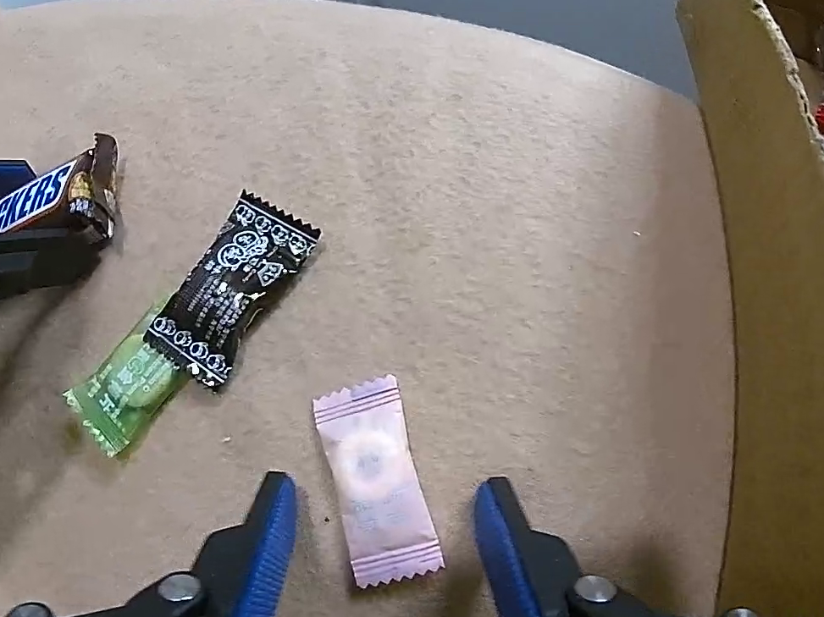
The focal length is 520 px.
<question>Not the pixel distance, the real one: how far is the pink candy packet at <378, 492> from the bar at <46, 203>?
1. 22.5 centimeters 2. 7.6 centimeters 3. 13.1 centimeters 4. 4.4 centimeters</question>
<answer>3</answer>
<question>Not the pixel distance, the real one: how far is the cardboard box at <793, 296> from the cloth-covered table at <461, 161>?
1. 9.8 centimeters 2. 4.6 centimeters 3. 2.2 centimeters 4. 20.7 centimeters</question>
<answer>1</answer>
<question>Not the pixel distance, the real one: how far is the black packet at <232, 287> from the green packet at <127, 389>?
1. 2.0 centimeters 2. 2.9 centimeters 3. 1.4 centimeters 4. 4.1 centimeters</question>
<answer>4</answer>
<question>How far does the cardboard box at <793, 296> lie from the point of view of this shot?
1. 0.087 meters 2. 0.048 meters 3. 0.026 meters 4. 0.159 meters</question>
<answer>1</answer>
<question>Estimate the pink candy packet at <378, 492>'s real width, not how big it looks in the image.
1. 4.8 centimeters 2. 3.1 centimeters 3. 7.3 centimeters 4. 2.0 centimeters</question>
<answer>4</answer>
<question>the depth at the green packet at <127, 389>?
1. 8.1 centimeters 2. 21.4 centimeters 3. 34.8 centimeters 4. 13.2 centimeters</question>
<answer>4</answer>
